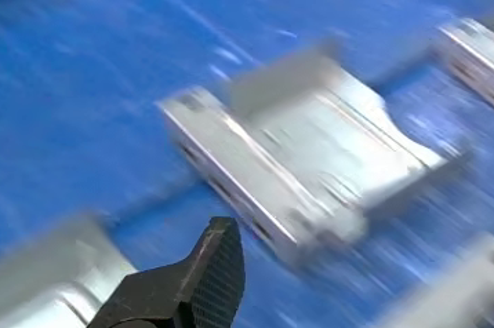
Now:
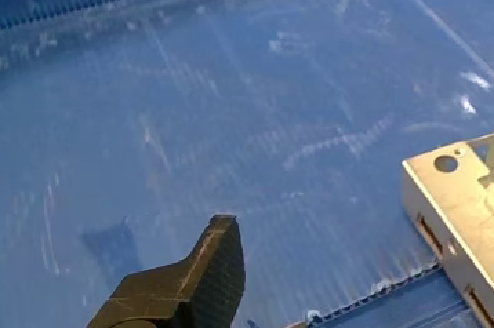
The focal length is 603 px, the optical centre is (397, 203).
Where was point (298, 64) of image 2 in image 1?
[83, 57]
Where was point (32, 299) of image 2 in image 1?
out of view
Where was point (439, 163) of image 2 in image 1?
[184, 102]
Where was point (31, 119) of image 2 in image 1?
out of view
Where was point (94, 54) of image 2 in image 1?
out of view
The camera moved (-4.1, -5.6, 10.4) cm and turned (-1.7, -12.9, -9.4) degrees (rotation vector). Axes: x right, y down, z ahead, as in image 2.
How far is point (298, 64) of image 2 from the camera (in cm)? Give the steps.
Match in image 1: (83, 57)
Lens distortion: small
With the camera's turn undone = (83, 57) rotated by (1.7, 12.9, 9.4) degrees = (264, 15)
Disparity in y = 15 - 64 = -49 px
Pixels from centre = 15 - 203 = -188 px
Depth = (focal length * move down - pixels from centre * move ahead) / disparity = (603 * (-5.6) - (-188) * 10.4) / (-49) = (-3376.8 - (-1955.2)) / (-49) = -1421.6 / (-49) = 29.0 cm
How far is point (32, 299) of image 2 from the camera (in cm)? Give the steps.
Match in image 1: out of view, so can't triangulate
Estimated depth: about 19.7 cm
